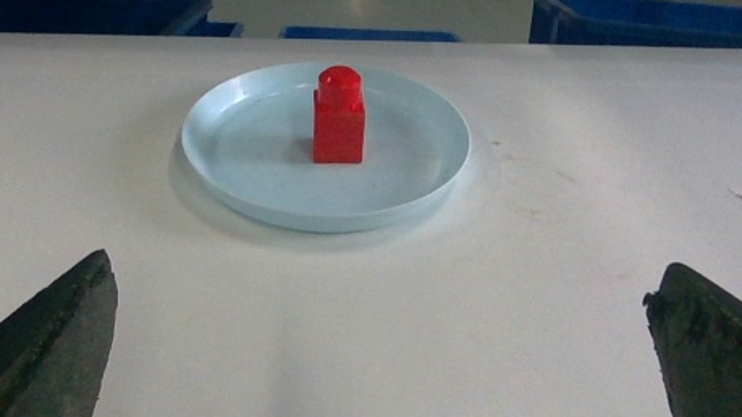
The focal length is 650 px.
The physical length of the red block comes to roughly 59 mm.
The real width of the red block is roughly 30 mm.
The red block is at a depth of 387 mm.
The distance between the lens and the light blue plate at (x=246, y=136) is 428 mm.
